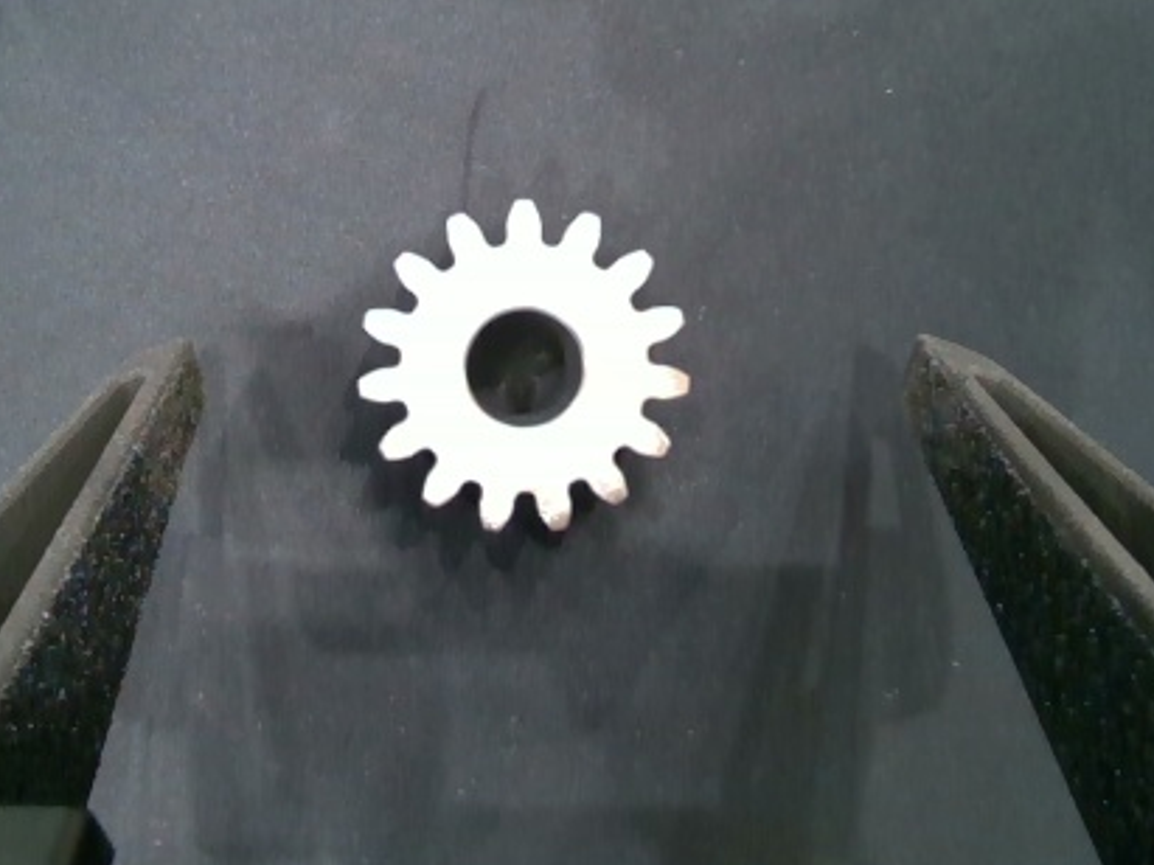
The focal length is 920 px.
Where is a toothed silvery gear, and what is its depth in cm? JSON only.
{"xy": [520, 279], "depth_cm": 11.6}
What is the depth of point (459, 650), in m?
0.146
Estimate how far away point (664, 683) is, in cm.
14.6
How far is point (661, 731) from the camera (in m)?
0.147
